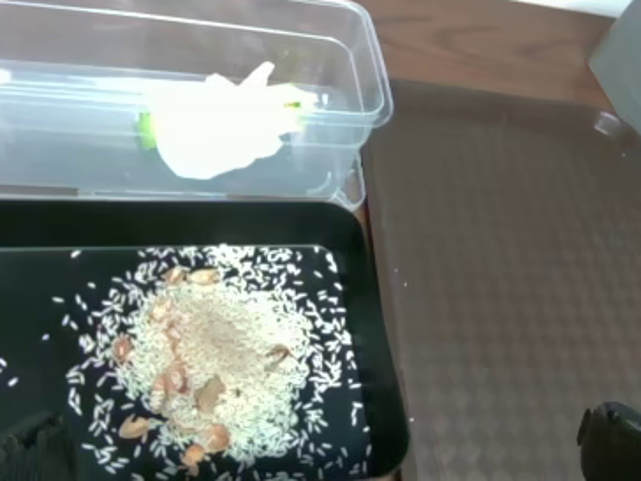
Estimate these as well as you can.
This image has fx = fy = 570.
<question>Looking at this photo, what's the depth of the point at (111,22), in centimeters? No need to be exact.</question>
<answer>43 cm.</answer>
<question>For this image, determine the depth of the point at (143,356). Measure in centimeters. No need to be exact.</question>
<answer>35 cm.</answer>
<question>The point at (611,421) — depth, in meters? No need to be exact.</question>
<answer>0.08 m.</answer>
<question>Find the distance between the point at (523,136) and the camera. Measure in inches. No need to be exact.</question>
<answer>22 in.</answer>
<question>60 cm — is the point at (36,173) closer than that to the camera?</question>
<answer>Yes.</answer>
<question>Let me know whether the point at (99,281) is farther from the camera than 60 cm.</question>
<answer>No.</answer>
